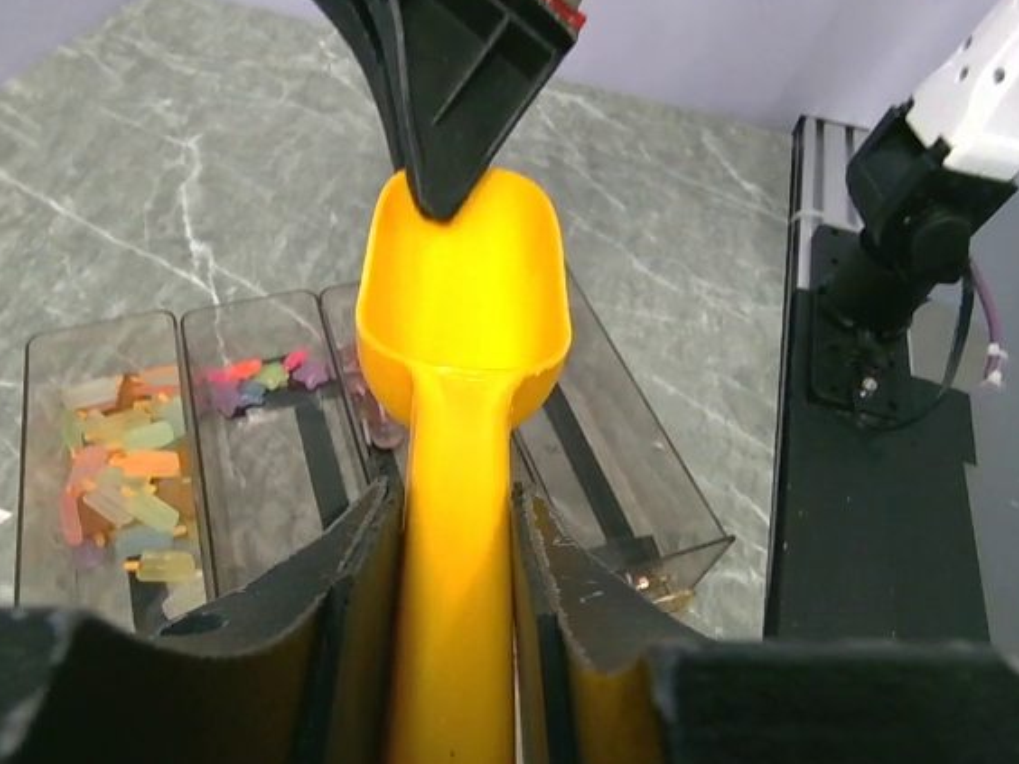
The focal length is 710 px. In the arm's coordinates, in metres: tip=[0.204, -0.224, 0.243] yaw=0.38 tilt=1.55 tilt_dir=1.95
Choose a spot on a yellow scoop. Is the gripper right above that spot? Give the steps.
Yellow scoop: pixel (458, 320)
Spot straight below the gripper: (460, 498)
Gap right in the picture ≈ -0.003 m
Gap up in the picture ≈ 0.081 m
Picture right, in the arm's axes = (cos(yaw), sin(yaw)) = (cos(0.38), sin(0.38)) = (0.929, 0.371)
Picture up, in the arm's axes = (-sin(yaw), cos(yaw)) = (-0.371, 0.929)
Move = gap right × picture right + gap up × picture up = -0.003 × (0.929, 0.371) + 0.081 × (-0.371, 0.929) = (-0.033, 0.074) m
Goal = tip + move = (0.204, -0.224) + (-0.033, 0.074) = (0.171, -0.150) m
Distance to move = √((-0.033)² + 0.074²) = 0.081 m
Lined up (within 0.02 m)? 0.081 ≥ 0.02, so no
